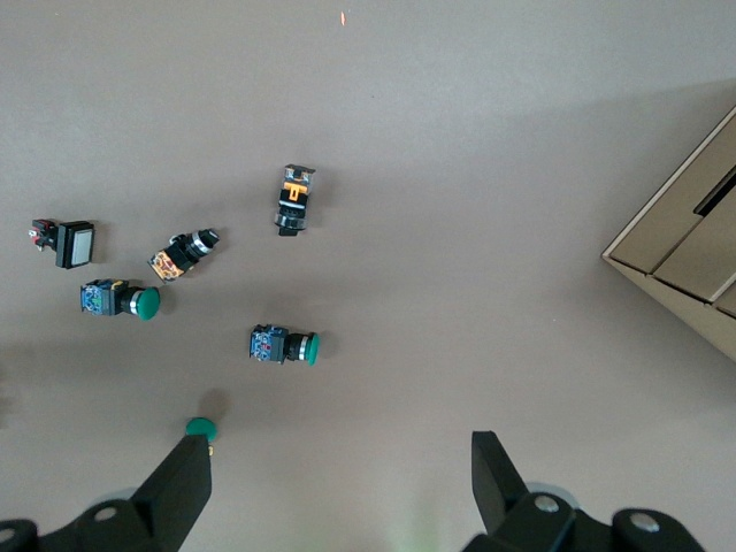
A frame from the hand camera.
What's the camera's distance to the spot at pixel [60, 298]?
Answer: ~21.0 in
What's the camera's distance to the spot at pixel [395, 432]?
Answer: ~23.2 in
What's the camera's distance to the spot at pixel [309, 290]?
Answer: ~20.9 in
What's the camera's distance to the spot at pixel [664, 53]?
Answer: ~17.9 in
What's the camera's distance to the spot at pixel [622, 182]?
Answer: ~19.4 in
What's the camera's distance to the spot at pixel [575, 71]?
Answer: ~18.1 in
